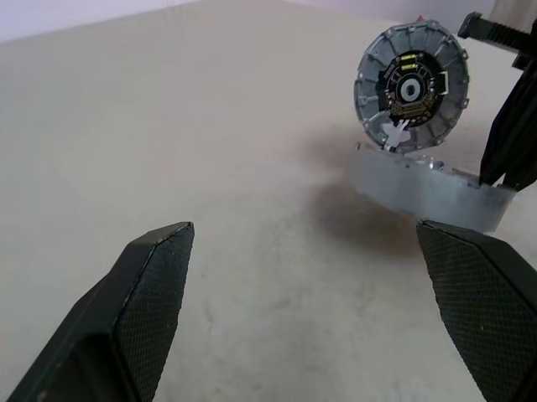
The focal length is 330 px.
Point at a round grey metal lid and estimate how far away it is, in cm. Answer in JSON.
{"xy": [411, 85], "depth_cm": 18.6}
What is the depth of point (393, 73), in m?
0.186
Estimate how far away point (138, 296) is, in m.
0.065
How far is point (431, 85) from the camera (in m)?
0.183
